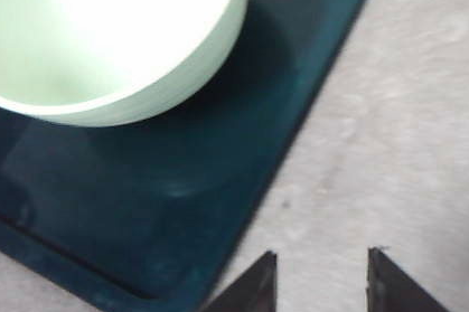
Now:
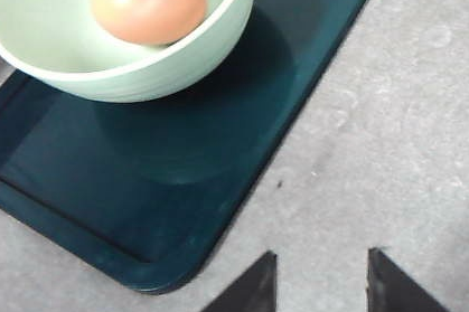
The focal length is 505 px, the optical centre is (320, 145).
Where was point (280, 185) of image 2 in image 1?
[286, 205]
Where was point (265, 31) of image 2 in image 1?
[264, 30]
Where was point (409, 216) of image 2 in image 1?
[429, 237]
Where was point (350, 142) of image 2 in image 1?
[361, 155]
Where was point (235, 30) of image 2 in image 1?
[229, 40]
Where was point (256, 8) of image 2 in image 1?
[253, 3]
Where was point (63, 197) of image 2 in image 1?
[54, 227]
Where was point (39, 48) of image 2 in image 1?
[12, 68]
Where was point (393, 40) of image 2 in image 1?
[403, 35]
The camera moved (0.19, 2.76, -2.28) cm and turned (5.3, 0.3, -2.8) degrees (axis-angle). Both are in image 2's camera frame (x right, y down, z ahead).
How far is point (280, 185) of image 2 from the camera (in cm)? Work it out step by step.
In image 1: (286, 205)
Lens distortion: small
Without the rotation = (286, 205) rotated by (-5.3, -0.3, 2.8) degrees = (279, 251)
Parallax in y = 251 - 185 = 66 px
Pixels from centre = 251 - 145 = 106 px
Depth = (focal length * move down - pixels from centre * move ahead) / parallax = (505 * 2.76 - 106 * (-2.28)) / 66 = (1393.8 - (-241.68)) / 66 = 1635.48 / 66 = 24.8 cm
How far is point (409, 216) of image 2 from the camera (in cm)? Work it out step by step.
In image 1: (429, 237)
Lens distortion: small
Without the rotation = (429, 237) rotated by (-5.3, -0.3, 2.8) degrees = (423, 291)
Parallax in y = 291 - 216 = 75 px
Pixels from centre = 291 - 145 = 146 px
Depth = (focal length * move down - pixels from centre * move ahead) / parallax = (505 * 2.76 - 146 * (-2.28)) / 75 = (1393.8 - (-332.88)) / 75 = 1726.68 / 75 = 23.0 cm
